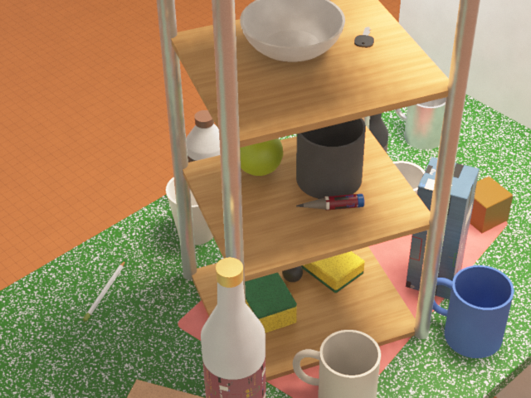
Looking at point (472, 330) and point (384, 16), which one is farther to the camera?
point (472, 330)

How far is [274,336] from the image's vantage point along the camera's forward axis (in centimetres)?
138.5

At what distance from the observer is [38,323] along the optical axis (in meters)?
1.419

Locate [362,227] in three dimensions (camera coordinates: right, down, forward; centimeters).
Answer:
(12.4, 3.6, 124.5)

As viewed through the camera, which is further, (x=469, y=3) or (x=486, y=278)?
(x=486, y=278)

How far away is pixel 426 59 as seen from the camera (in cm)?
115.5

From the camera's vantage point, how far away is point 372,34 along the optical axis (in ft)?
3.925

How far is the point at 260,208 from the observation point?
1274mm

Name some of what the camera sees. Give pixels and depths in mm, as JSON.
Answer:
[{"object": "key", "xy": [364, 39], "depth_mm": 1183}, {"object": "mug", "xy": [343, 360], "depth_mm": 1316}]

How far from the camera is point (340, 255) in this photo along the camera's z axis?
1463 millimetres

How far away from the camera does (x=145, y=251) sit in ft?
5.009

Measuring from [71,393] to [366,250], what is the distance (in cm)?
49.2

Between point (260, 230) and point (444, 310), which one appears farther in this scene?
point (444, 310)

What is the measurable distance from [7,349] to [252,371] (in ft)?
1.371

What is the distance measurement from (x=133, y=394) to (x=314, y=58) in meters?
0.504

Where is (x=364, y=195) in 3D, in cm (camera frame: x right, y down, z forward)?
(13.1, -0.5, 129.1)

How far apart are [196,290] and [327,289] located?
196mm

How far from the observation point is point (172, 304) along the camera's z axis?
56.85 inches
